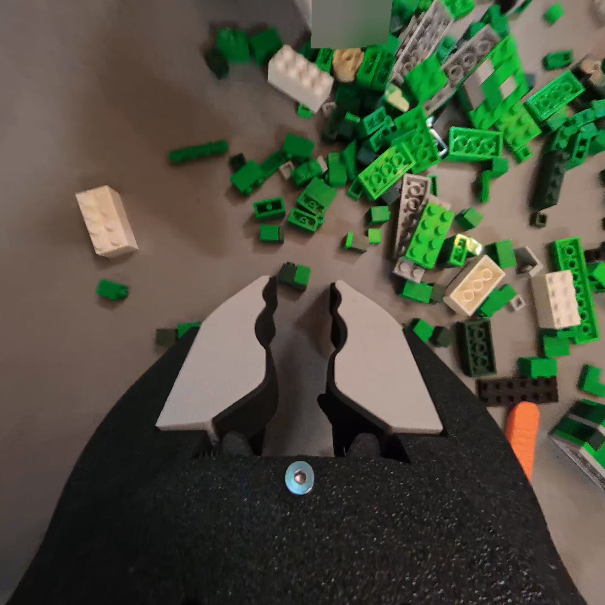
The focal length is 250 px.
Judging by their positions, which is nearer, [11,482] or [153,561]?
[153,561]

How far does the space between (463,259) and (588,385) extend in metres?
0.115

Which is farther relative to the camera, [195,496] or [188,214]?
[188,214]

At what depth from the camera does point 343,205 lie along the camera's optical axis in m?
0.149

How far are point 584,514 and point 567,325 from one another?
0.120 m

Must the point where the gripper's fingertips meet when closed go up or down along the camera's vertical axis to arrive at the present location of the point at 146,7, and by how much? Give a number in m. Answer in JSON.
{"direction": "up", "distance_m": 0.153}

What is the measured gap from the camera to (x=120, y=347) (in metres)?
0.138

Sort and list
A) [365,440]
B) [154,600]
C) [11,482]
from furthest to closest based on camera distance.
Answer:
[11,482] → [365,440] → [154,600]

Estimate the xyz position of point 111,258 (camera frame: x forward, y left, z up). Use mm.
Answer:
(138, 104, 24)

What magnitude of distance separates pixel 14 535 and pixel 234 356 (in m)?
0.173

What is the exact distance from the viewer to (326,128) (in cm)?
14.2

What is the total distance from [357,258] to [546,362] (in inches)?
4.94

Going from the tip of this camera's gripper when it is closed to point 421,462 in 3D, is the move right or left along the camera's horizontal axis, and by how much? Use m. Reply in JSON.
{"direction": "right", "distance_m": 0.026}

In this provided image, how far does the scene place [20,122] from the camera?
0.135 m

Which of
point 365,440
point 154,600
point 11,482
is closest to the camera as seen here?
point 154,600

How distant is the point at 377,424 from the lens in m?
0.063

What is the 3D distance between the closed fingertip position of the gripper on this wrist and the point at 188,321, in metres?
0.067

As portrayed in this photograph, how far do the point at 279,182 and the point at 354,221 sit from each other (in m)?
0.049

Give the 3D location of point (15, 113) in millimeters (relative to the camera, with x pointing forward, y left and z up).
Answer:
(134, 152, 100)

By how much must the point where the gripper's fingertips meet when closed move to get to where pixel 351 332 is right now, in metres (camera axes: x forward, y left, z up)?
(-0.052, -0.017, -0.021)

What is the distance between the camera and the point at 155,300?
0.140 m

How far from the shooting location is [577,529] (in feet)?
0.514

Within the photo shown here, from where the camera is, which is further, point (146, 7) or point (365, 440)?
point (146, 7)

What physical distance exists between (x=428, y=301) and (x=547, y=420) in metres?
0.110

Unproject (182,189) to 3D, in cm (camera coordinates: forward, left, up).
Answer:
(14.1, 6.7, 6.3)

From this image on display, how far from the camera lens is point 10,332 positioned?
134 millimetres

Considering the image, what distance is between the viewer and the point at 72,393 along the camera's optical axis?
0.136 meters
